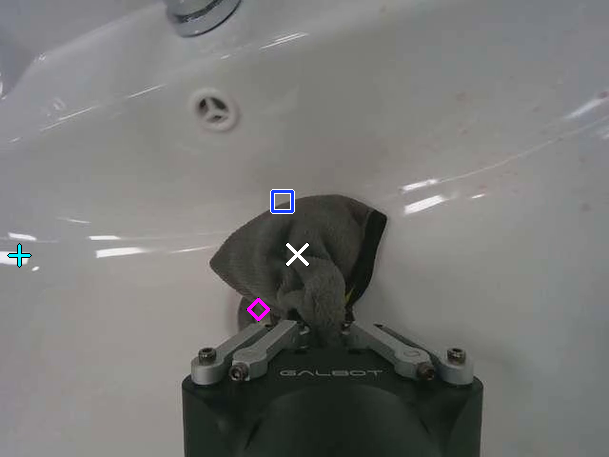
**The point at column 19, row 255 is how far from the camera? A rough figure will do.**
Roughly 30cm from the viewpoint.

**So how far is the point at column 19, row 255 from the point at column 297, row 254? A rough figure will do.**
25cm or so.

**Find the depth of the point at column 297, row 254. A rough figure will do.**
Looks like 21cm.

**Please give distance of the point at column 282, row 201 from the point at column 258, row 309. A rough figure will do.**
About 8cm apart.

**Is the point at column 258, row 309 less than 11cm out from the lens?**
no

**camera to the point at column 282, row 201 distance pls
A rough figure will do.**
It's about 26cm away.

